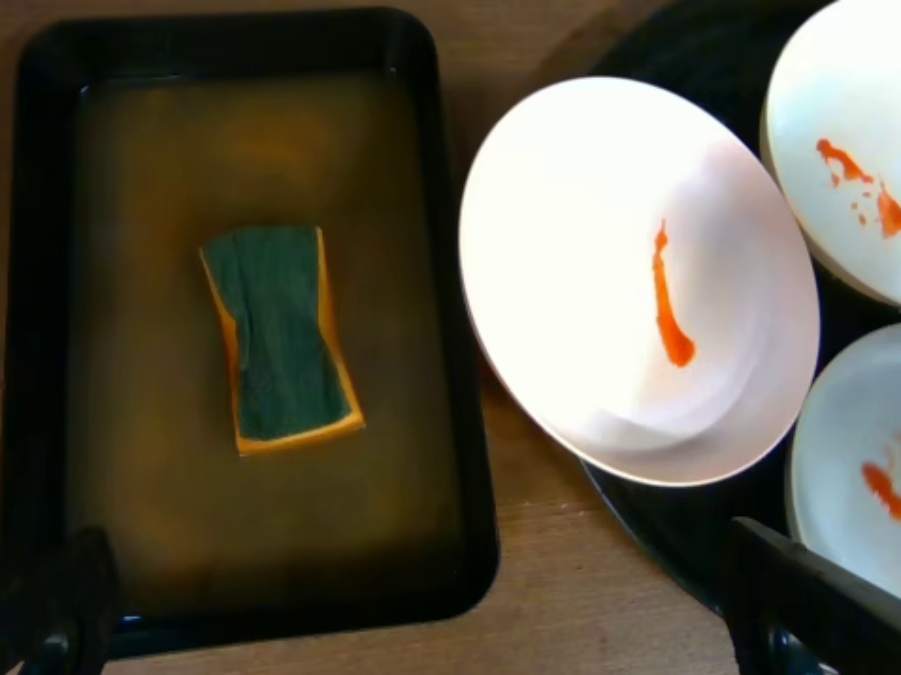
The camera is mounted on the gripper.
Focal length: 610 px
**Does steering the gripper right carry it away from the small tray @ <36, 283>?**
Yes

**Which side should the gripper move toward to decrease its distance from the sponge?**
Left

